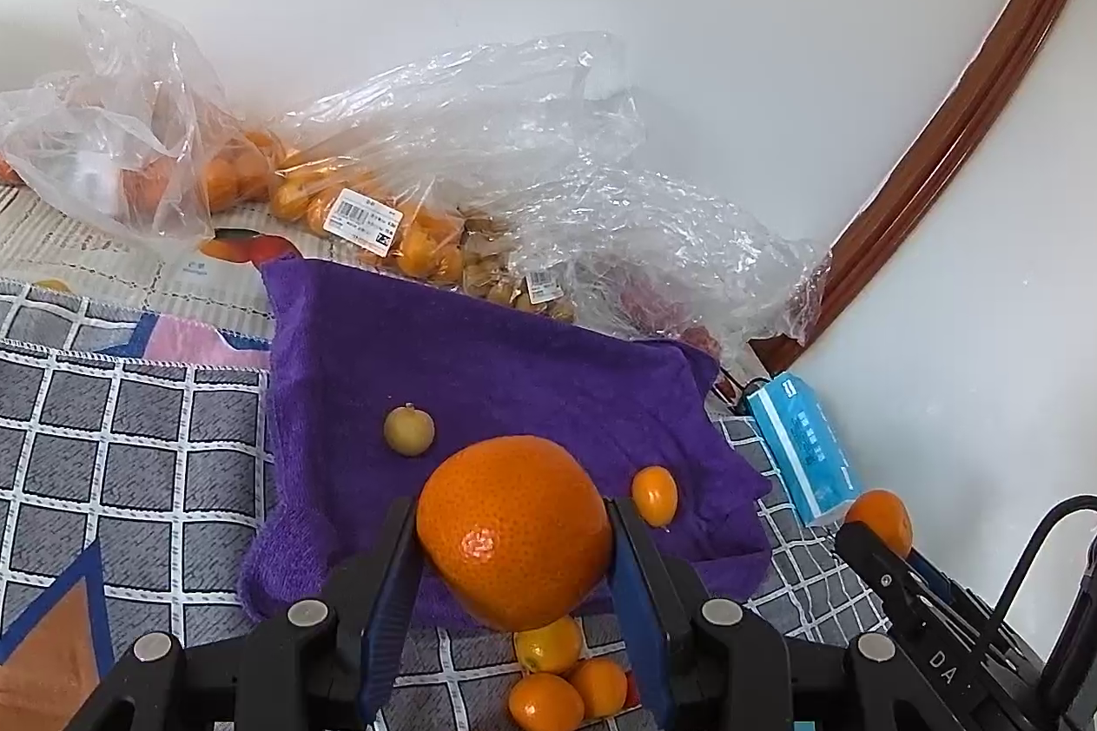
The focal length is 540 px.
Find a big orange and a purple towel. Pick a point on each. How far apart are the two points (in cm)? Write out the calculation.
Big orange: pixel (514, 530), depth ≈ 9.3 cm
Purple towel: pixel (360, 346), depth ≈ 31.7 cm
Gap in the image plane ≈ 10.4 cm
Depth gap = 31.7 - 9.3 = 22.4 cm
Distance = √(gap in the image plane² + depth gap²) = √(10.4² + 22.4²) = 24.7 cm
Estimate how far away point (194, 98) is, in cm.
20.9
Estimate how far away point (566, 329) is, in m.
0.413
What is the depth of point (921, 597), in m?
0.145
